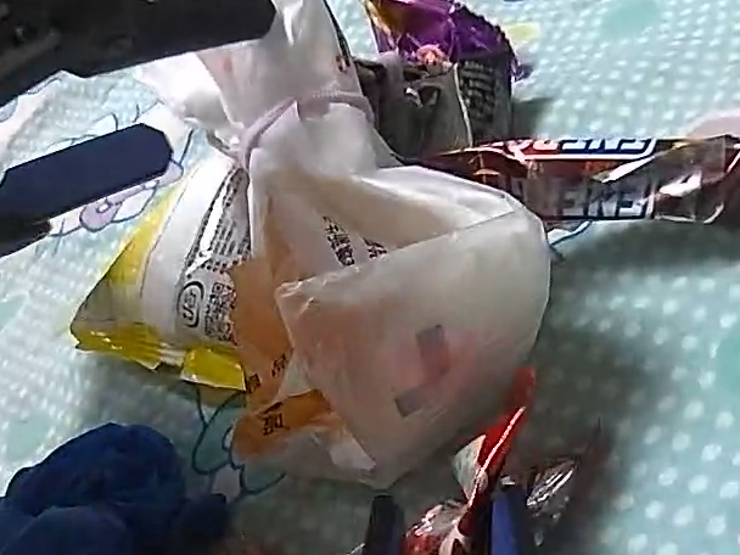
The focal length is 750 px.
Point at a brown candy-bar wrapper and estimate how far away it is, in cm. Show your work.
Location: (620, 178)
Endpoints: (610, 140), (610, 222)
Size in pixels = 222 − 140 = 82 px
True size ≈ 1.7 cm
Depth = focal length × true size / size in pixels = 750 × 1.7 / 82 = 15.5 cm
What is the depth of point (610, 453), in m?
0.140
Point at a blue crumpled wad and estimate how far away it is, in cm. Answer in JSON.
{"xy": [84, 543], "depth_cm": 14.9}
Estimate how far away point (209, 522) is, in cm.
16.3
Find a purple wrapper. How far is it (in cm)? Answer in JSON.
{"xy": [437, 38], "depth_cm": 23.6}
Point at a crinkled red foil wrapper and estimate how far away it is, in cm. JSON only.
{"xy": [455, 531], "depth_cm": 12.0}
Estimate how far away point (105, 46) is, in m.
0.128
